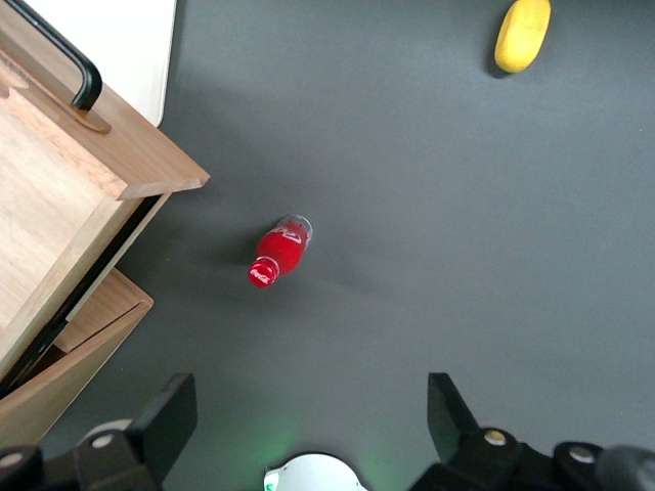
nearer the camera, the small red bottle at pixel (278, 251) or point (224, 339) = small red bottle at pixel (278, 251)
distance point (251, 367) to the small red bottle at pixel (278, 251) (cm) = 29
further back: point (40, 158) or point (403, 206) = point (403, 206)
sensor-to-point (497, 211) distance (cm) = 55
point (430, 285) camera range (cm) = 59
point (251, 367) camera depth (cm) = 65
